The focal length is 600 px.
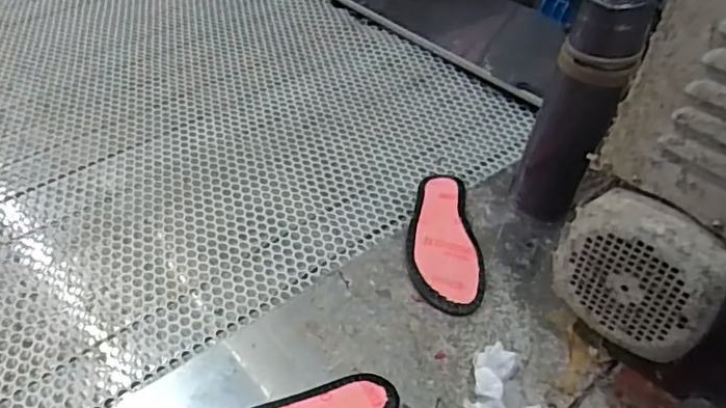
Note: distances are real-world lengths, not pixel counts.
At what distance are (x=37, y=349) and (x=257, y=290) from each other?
0.236 m

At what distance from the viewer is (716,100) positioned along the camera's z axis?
0.452 meters

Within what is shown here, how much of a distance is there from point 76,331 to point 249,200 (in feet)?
0.868

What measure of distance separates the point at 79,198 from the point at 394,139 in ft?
1.452

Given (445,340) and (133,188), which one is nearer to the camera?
(445,340)

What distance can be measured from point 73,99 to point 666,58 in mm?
786

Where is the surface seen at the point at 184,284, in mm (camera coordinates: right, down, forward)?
(-203, 92, 655)

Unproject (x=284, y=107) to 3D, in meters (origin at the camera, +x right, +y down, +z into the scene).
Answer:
(-0.124, -0.147, 0.919)

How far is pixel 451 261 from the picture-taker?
2.143 feet

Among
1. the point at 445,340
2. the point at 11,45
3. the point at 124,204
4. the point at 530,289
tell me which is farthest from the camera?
the point at 11,45

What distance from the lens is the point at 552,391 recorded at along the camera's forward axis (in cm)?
56.3

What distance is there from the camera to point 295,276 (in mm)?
683

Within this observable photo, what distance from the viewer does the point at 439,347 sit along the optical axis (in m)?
0.588

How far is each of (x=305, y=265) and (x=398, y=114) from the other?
13.20 inches

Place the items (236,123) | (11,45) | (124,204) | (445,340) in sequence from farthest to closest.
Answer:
(11,45) → (236,123) → (124,204) → (445,340)

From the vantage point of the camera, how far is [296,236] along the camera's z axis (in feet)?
2.372

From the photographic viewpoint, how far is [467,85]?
3.247ft

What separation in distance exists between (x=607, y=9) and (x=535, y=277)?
273 millimetres

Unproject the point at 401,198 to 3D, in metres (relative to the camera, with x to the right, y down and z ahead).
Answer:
(0.047, -0.006, 0.792)

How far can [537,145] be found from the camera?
2.312 ft

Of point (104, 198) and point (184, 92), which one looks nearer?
point (104, 198)

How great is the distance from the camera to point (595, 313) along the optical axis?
57.3cm

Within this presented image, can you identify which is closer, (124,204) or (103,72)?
(124,204)
